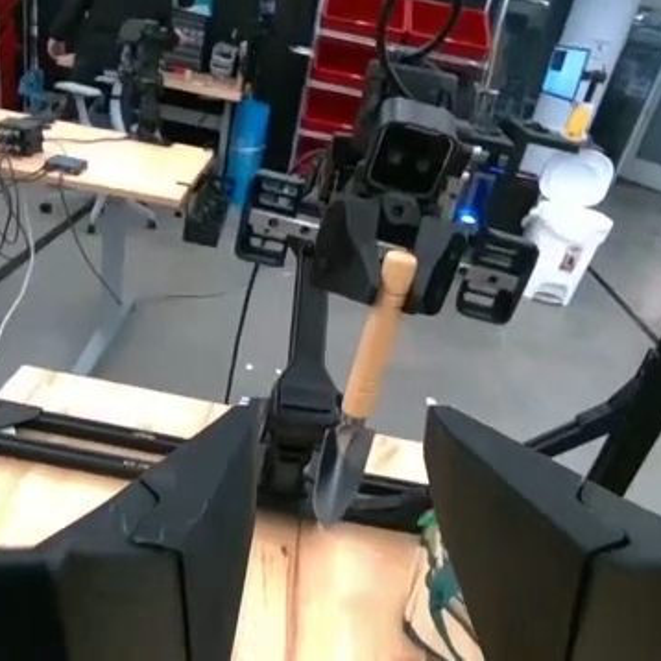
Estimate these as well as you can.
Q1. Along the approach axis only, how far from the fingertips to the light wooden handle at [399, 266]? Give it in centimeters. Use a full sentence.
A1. Along where the gripper points, the separation between its tips and the light wooden handle at [399, 266] is 19.4 cm.

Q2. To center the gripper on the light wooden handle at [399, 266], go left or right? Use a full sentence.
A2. Compared with the jaws, the light wooden handle at [399, 266] is off to the right.

